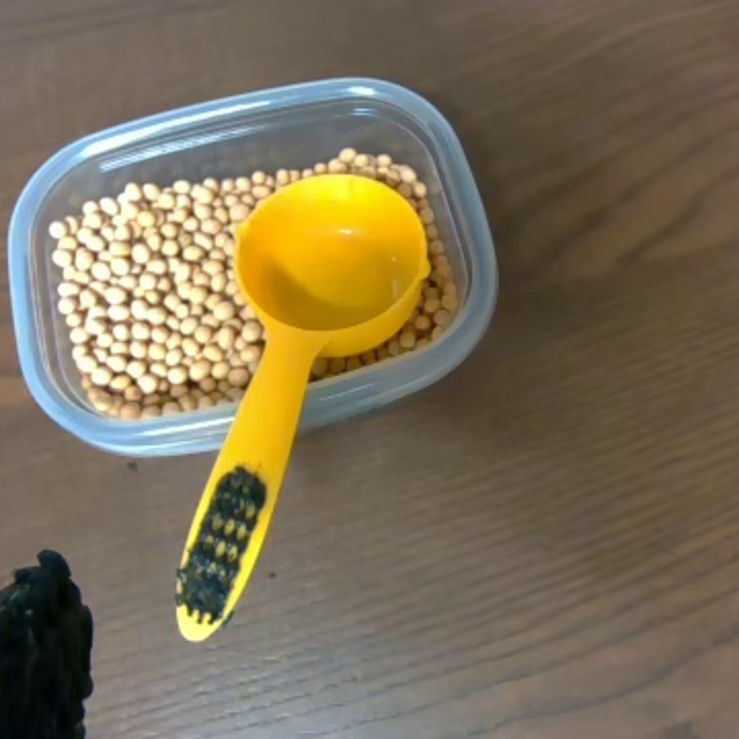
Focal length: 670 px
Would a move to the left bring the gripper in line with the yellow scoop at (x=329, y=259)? yes
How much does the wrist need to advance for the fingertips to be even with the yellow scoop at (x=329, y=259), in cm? about 16.7 cm
